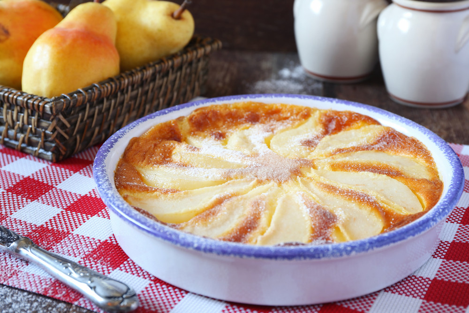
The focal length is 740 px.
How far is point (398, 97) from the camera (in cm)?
80.0
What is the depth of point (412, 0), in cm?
73.7
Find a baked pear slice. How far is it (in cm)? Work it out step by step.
Location: (188, 200)
Edge pixels: (130, 203), (257, 184)
Span in pixels = √((257 - 130)² + (203 - 184)²) = 128 px
True span ≈ 9.0 cm
Depth = focal length · true span / span in pixels = 740 · 9.0 / 128 = 52.0 cm
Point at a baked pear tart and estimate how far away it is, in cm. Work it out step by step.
Location: (278, 174)
Edge pixels: (117, 169), (440, 181)
Span in pixels = √((440 - 117)² + (181 - 169)²) = 323 px
True span ≈ 24.0 cm
Depth = focal length · true span / span in pixels = 740 · 24.0 / 323 = 55.0 cm
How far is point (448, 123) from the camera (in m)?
0.752
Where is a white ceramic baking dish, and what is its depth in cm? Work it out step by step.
Location: (279, 260)
Edge pixels: (113, 229), (439, 229)
Span in pixels = 439 - 113 = 326 px
True span ≈ 20.3 cm
Depth = focal length · true span / span in pixels = 740 · 20.3 / 326 = 46.1 cm
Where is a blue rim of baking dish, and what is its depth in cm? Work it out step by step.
Location: (278, 251)
Edge pixels: (98, 192), (458, 198)
Span in pixels = √((458 - 98)² + (198 - 192)²) = 360 px
True span ≈ 22.5 cm
Depth = focal length · true span / span in pixels = 740 · 22.5 / 360 = 46.2 cm
